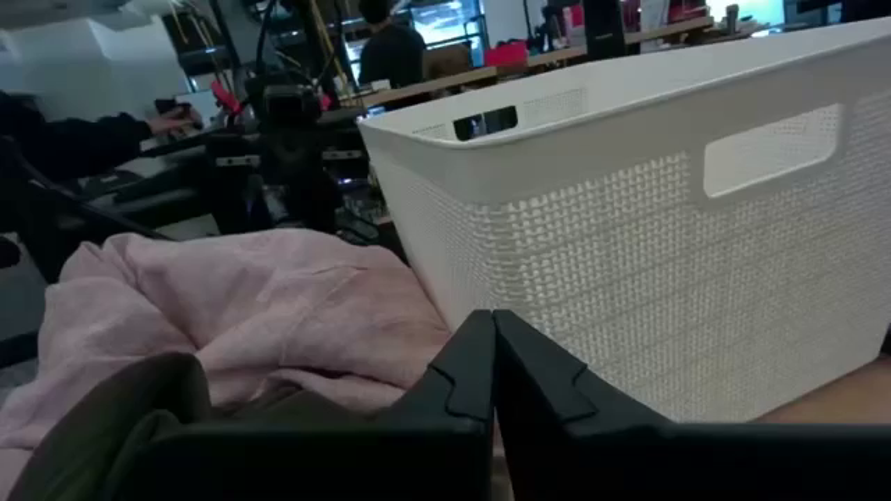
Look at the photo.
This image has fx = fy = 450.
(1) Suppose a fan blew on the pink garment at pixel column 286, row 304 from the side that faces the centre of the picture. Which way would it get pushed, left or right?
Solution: left
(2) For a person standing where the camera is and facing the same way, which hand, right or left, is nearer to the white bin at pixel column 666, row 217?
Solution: right
